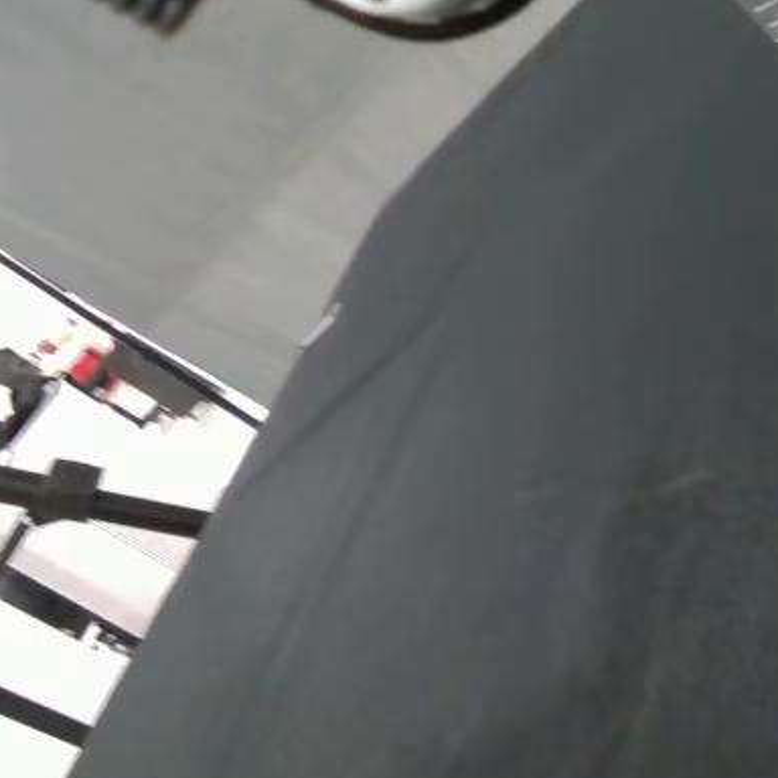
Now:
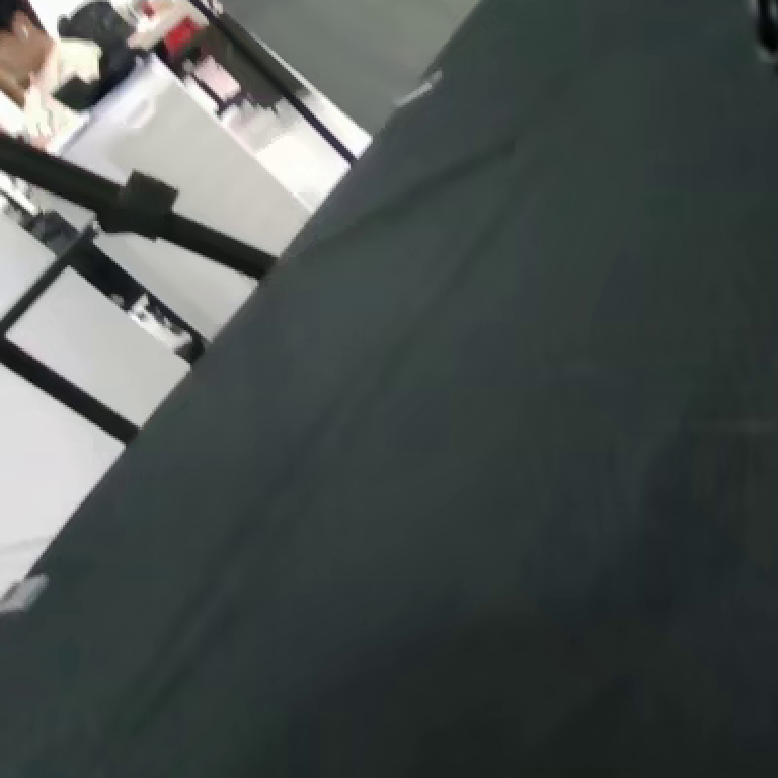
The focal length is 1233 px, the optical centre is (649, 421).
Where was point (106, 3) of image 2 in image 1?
[9, 351]
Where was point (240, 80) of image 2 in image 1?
[153, 393]
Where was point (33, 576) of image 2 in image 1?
out of view
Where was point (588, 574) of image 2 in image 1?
[559, 663]
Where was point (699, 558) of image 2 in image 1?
[660, 608]
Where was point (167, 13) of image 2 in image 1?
[69, 344]
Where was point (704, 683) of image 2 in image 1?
[687, 714]
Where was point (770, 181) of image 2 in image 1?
[653, 281]
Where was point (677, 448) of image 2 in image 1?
[619, 525]
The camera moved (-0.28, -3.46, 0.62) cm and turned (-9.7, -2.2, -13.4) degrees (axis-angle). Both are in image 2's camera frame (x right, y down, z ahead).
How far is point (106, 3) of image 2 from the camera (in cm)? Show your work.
In image 1: (9, 351)
Lens distortion: too large to triangulate
Depth ≈ 549.3 cm
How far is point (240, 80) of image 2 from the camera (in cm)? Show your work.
In image 1: (153, 393)
Lens distortion: small
Without the rotation = (153, 393) rotated by (9.7, 2.2, 13.4) degrees = (239, 74)
Disparity in y = 74 - 80 = -6 px, too small to triangulate
Depth ≈ 577.1 cm
